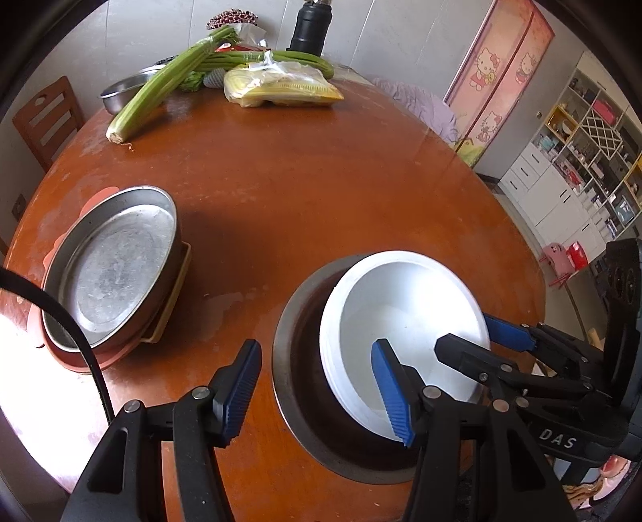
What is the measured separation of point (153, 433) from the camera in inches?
2.38

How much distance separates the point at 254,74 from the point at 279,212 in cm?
31.2

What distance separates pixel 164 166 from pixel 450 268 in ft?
1.157

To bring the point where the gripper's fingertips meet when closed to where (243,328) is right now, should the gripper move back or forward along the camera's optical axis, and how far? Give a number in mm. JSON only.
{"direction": "forward", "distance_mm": 34}

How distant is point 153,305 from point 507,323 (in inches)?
9.43

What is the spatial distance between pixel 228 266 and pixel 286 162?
0.521ft

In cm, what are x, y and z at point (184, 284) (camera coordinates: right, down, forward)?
(-10.3, 0.3, 17.0)

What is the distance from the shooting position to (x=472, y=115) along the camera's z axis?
1.352m

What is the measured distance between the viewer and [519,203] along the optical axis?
2.151 m

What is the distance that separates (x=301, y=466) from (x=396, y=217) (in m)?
0.255

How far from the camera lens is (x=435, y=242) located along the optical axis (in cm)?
25.8

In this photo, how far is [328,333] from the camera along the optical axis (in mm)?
112

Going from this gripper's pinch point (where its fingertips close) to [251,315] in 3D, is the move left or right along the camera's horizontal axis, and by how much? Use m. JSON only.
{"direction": "left", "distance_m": 0.048}

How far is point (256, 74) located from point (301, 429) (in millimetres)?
484

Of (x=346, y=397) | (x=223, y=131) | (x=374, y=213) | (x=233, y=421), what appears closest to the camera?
(x=233, y=421)

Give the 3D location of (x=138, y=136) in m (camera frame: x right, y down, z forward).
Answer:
(-0.279, -0.223, 0.256)

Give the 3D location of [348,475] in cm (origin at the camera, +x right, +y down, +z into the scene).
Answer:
(1.5, 9.6, 9.3)

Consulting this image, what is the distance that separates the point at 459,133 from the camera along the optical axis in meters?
1.524

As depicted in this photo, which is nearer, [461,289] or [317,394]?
[317,394]

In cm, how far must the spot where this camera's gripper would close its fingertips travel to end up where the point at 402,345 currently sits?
6.0

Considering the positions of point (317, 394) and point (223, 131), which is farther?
point (223, 131)

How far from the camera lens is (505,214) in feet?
1.204

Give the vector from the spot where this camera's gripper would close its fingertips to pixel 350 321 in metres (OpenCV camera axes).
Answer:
(0.019, -0.011, 0.014)

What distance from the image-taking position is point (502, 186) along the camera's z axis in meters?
2.305

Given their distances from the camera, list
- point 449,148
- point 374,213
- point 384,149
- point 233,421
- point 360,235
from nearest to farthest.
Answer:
point 233,421 → point 360,235 → point 374,213 → point 384,149 → point 449,148

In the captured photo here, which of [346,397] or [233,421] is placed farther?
[346,397]

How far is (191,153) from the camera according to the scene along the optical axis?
0.251 meters
